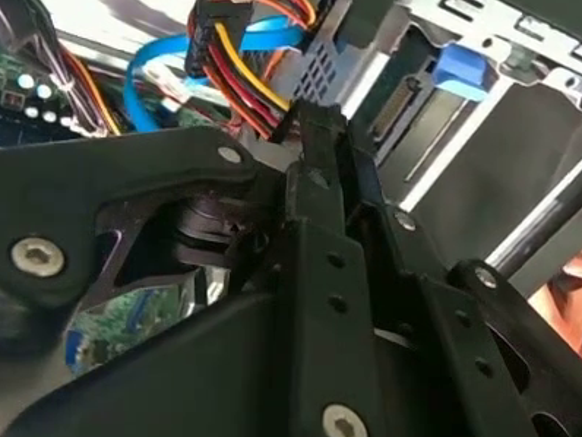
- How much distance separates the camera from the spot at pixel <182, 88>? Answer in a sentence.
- The z-distance from the camera to the spot at pixel <182, 88> is 26.2cm.
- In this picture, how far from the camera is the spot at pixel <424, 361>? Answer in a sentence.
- The estimated depth of the spot at pixel <424, 361> from the camera is 9.0cm.
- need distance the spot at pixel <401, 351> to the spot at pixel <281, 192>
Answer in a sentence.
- The distance from the spot at pixel <401, 351> to the spot at pixel <281, 192> is 4.0cm.
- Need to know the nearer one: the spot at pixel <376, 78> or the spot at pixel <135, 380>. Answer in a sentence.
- Of the spot at pixel <135, 380> and the spot at pixel <376, 78>, the one nearer the lens is the spot at pixel <135, 380>.
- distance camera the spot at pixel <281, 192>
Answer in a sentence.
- In camera coordinates, the spot at pixel <281, 192> has a depth of 11.5cm.
